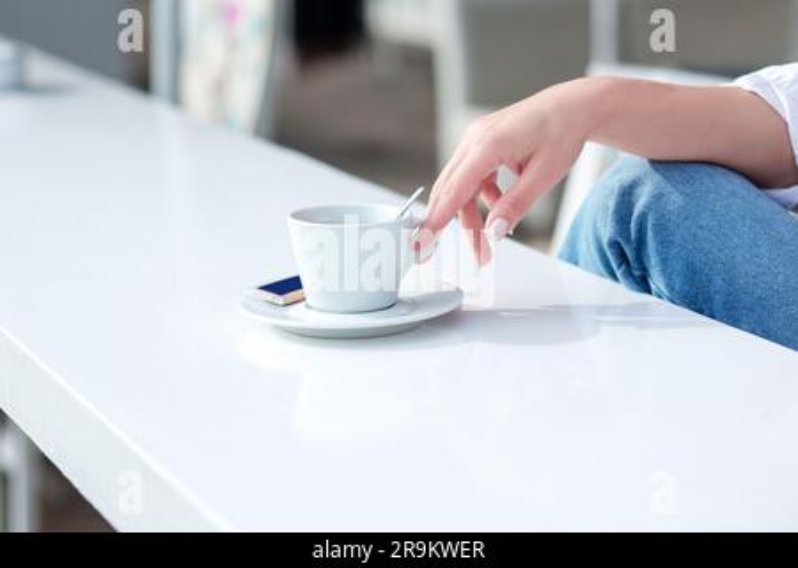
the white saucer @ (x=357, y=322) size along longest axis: 0.16 m
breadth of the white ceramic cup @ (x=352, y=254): 0.08 m
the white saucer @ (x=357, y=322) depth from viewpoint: 1.60 m
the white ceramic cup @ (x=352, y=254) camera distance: 1.61 m
